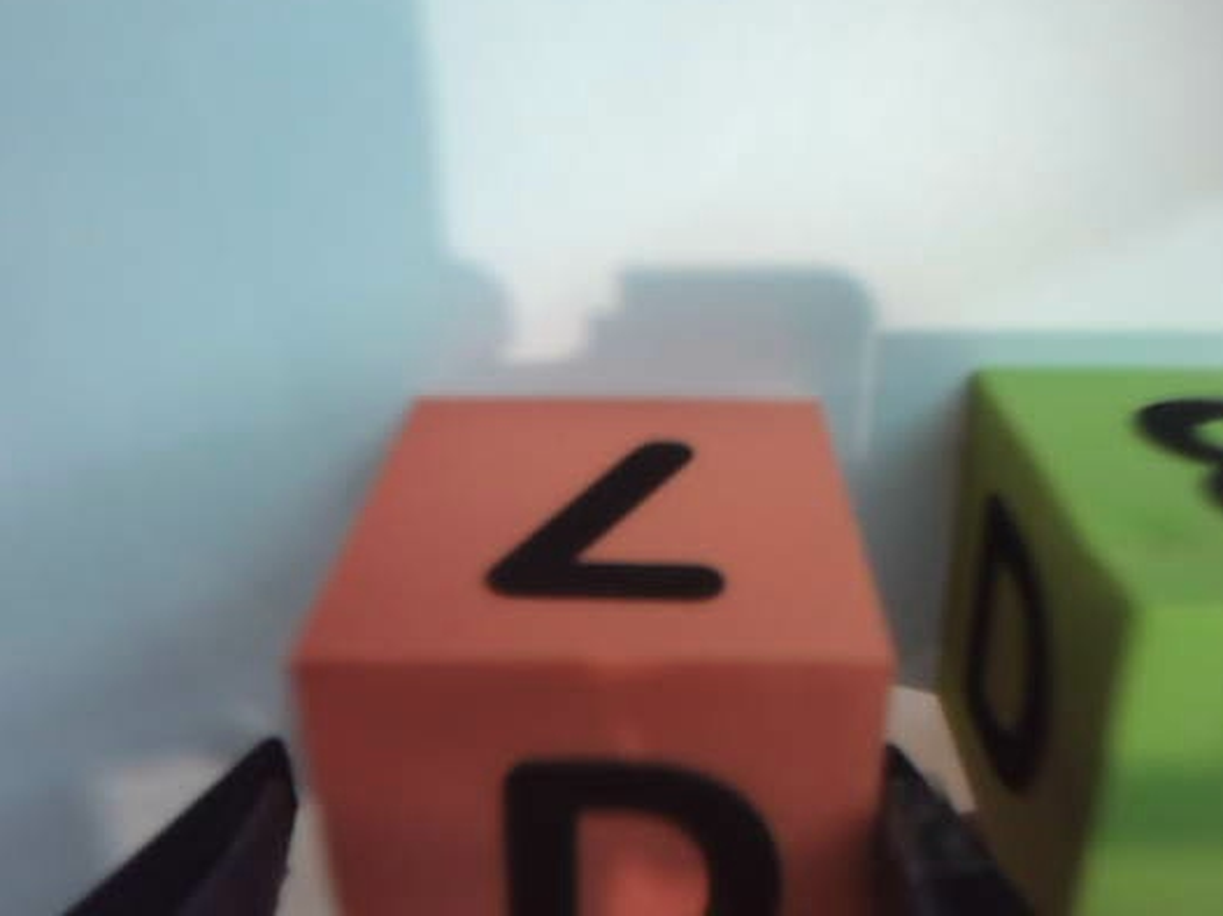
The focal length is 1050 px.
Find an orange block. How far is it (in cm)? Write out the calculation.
Location: (594, 647)
Endpoints: (294, 656), (891, 656)
Span in pixels = 891 - 294 = 597 px
Real span ≈ 4.8 cm
Depth = focal length × real span / span in pixels = 1050 × 4.8 / 597 = 8.4 cm
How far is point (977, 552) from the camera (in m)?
0.127
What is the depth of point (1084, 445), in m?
0.112
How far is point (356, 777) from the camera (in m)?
0.086
